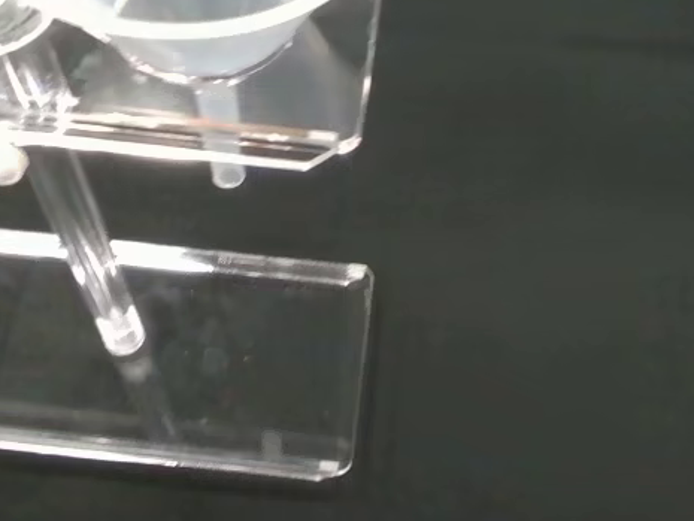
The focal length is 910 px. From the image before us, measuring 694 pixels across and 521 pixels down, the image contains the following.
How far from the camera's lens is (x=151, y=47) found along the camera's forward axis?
188mm

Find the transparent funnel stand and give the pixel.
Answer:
(248, 320)

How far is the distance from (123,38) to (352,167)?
260mm

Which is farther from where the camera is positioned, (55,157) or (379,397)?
(379,397)

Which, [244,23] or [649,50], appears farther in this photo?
[649,50]

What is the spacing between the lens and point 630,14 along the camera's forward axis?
502mm

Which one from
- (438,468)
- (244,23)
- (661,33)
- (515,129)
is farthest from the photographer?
(661,33)

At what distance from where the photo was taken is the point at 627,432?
1.201 feet

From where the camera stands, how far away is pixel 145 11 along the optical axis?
0.711 feet

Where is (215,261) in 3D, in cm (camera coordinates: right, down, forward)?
(-5.9, 0.1, 40.7)

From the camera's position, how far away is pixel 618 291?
0.402 m

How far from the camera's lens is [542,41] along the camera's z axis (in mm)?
489

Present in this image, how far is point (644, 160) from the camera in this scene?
17.47 inches

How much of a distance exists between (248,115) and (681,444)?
242mm

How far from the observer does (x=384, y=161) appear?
44.1 cm

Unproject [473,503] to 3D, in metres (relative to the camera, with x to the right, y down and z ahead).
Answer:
(0.048, 0.093, 0.349)

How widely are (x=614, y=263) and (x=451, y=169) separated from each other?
0.289 ft

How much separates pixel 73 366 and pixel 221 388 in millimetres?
62
